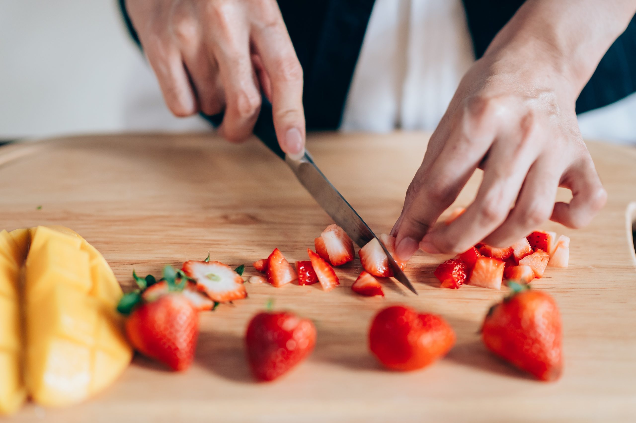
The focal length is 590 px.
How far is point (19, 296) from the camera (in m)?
0.261
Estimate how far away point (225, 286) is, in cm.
28.5
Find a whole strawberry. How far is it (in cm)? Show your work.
Position in the image: (526, 332)
Endpoints: (509, 282), (554, 379)
Span in pixels = sqrt((554 - 509)^2 + (379 - 282)^2) = 107 px
Real span ≈ 4.4 cm
Distance from the camera = focal length * real span / span in pixels = 590 * 4.4 / 107 = 24.3 cm
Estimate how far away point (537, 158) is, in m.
0.261
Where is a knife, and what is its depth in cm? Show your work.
Position in the image: (320, 190)
Endpoints: (217, 115), (416, 293)
Span in pixels = sqrt((416 - 217)^2 + (293 - 115)^2) = 267 px
Real span ≈ 15.6 cm
Distance from the camera = focal length * real span / span in pixels = 590 * 15.6 / 267 = 34.5 cm
